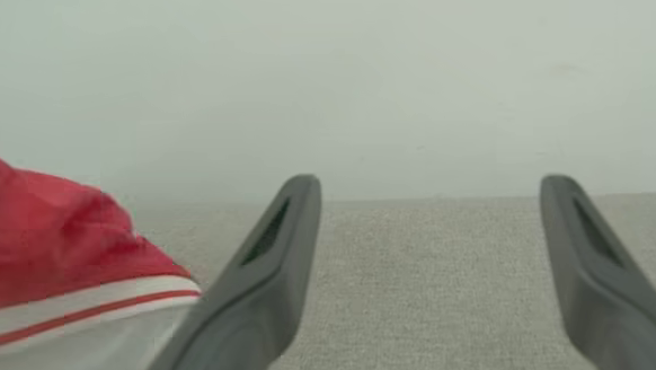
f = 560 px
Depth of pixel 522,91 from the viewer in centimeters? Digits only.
58.8
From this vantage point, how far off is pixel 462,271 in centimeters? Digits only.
36.2
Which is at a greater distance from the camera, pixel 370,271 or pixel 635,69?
pixel 635,69
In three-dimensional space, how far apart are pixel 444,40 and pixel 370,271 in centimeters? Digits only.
31.3
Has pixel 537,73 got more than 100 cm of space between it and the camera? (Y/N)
N
